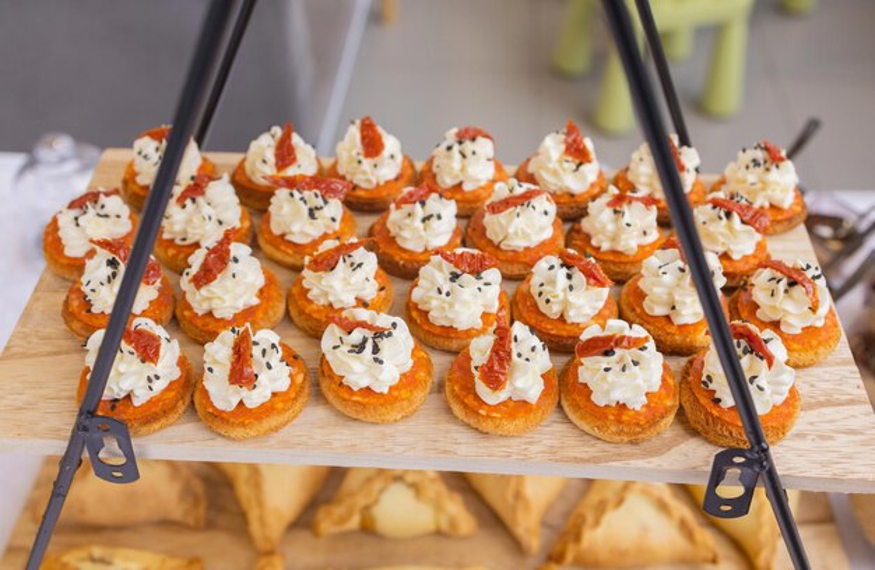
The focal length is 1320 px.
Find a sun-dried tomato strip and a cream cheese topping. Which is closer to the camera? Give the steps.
Sun-dried tomato strip: pixel (313, 185), depth ≈ 66.1 cm
Cream cheese topping: pixel (137, 368), depth ≈ 57.6 cm
Compare the depths: 57.6 < 66.1
Closer to the camera: cream cheese topping
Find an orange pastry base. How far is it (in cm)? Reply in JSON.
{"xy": [502, 411], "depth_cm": 57.5}
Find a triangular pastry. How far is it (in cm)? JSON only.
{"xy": [137, 498], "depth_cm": 71.3}
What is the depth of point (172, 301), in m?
0.636
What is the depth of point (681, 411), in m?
0.590
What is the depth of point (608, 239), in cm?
66.4
